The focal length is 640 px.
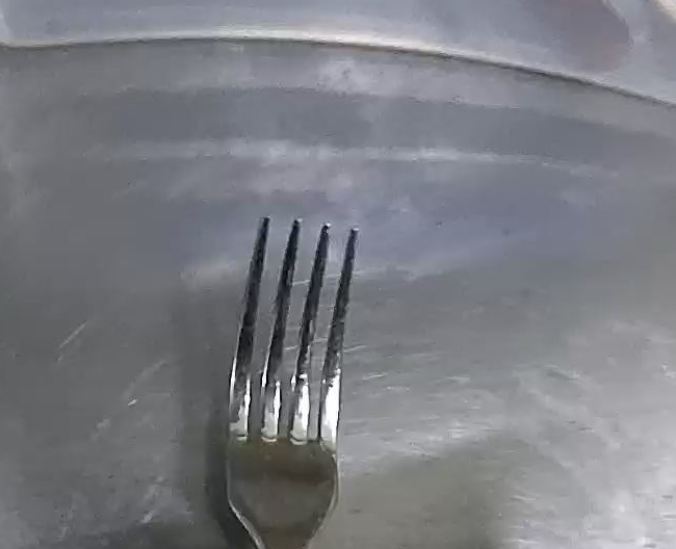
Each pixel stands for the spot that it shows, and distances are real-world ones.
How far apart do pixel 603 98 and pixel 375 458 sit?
192 millimetres

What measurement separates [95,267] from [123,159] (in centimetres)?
3.3

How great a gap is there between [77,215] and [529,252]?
0.447 ft

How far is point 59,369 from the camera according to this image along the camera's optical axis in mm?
138

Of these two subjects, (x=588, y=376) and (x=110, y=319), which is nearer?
(x=110, y=319)

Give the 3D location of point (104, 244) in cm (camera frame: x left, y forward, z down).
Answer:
(5.7, 15.4, -0.9)

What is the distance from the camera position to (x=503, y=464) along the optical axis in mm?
171

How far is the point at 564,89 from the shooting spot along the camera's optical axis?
24.6 centimetres

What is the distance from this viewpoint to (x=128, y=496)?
133 mm

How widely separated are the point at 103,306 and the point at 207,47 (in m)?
0.091

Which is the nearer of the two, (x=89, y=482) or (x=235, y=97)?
(x=89, y=482)

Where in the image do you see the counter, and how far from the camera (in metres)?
(599, 380), 0.196 metres

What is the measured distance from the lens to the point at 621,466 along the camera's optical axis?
0.187 meters

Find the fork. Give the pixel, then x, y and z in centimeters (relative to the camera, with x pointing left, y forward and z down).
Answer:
(289,421), at (1.1, 13.8, 3.2)

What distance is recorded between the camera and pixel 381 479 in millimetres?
156

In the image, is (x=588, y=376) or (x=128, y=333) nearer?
(x=128, y=333)

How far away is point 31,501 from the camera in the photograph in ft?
0.408

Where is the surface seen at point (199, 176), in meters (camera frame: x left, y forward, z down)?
(0.036, 0.170, -0.027)

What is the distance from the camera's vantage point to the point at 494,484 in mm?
167
